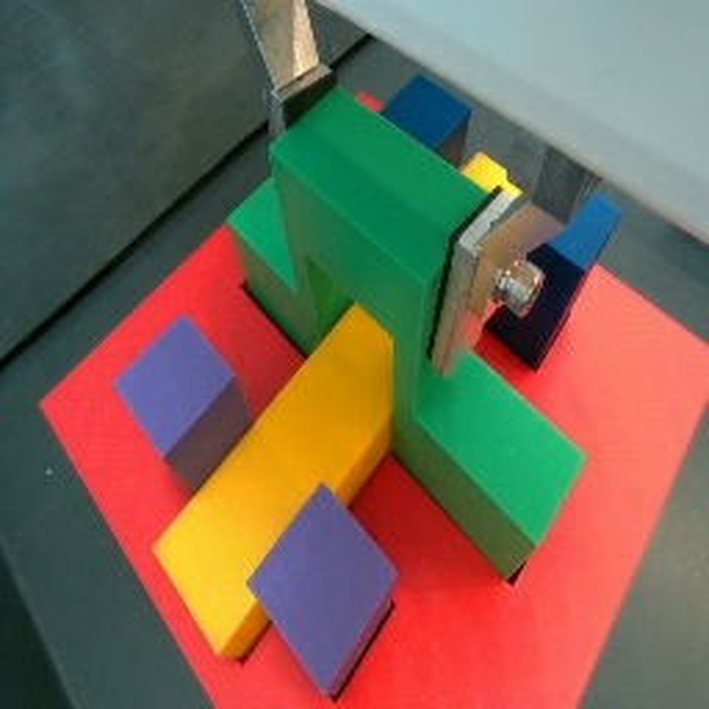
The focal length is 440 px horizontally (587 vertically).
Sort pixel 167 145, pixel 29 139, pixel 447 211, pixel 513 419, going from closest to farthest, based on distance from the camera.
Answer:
pixel 447 211
pixel 513 419
pixel 29 139
pixel 167 145

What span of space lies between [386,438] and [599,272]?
0.136m

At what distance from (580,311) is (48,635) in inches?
11.50

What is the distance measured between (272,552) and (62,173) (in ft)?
0.875

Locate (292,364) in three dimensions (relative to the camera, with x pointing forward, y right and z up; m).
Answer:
(0.207, -0.026, -0.002)

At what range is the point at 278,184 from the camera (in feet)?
0.455

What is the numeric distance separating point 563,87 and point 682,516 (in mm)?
238

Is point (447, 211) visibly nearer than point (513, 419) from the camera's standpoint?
Yes

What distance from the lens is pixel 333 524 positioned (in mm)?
120

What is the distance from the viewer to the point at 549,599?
0.535ft

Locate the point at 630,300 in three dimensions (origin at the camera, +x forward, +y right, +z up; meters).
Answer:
(0.214, 0.141, 0.021)

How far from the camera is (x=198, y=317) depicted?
0.221 m

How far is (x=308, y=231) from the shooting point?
5.46 inches

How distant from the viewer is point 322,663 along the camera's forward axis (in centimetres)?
10.7

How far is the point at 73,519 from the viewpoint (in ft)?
0.780

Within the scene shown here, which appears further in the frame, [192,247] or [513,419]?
[192,247]

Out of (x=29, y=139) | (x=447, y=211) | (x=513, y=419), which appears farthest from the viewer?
(x=29, y=139)

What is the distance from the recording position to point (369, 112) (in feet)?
0.437

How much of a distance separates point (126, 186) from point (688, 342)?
1.118ft

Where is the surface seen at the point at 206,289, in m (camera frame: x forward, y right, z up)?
(0.227, -0.073, 0.027)

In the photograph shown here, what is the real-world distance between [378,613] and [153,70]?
0.311m

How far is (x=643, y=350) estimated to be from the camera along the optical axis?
0.203m

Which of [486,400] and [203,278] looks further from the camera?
[203,278]
